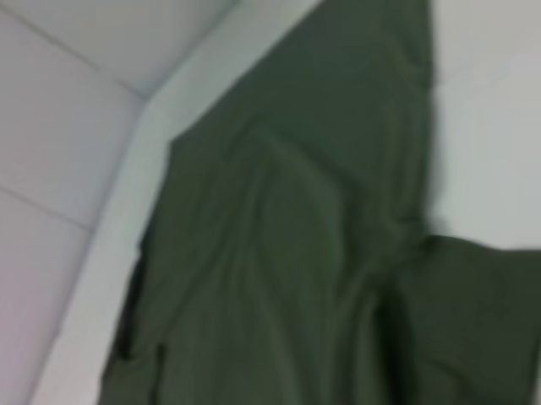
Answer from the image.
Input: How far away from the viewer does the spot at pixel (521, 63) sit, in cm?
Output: 34.4
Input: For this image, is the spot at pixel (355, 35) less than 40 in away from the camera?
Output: yes
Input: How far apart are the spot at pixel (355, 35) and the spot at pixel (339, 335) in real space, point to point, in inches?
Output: 13.3
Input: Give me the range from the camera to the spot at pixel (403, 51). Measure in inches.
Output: 18.0
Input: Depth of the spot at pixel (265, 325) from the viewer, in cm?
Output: 42.5
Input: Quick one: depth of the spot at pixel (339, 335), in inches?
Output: 13.7
